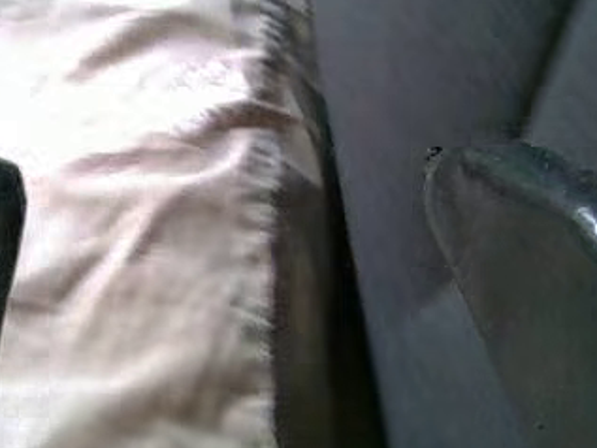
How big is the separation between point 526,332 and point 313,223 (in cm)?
29.1

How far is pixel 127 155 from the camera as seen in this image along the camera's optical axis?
36.1cm

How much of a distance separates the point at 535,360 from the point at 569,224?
0.018m

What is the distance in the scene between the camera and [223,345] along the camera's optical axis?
29.8 cm

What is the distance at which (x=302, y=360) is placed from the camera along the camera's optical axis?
325 millimetres

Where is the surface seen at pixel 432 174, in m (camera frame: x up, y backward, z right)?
(0.008, -0.117, 0.020)

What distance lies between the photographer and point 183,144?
367 millimetres

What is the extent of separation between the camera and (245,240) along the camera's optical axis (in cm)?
33.4

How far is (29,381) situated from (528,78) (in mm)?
205

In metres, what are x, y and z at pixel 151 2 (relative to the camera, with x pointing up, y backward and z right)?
(0.134, -0.442, -0.090)

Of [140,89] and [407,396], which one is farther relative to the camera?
[140,89]

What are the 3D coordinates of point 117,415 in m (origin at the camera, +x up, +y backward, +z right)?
(-0.069, -0.274, -0.066)

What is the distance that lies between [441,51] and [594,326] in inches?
7.66

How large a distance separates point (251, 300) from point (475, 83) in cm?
13.3

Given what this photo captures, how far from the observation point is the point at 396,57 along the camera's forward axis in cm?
30.1

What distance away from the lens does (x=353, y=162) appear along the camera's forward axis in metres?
0.371

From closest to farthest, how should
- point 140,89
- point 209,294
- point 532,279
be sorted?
point 532,279 → point 209,294 → point 140,89

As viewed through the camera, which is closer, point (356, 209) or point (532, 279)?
point (532, 279)

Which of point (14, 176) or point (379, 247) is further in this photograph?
point (379, 247)

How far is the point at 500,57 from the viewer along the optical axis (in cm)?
21.6

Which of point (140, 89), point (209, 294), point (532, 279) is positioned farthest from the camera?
point (140, 89)

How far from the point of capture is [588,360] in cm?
7.5

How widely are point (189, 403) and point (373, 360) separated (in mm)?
108
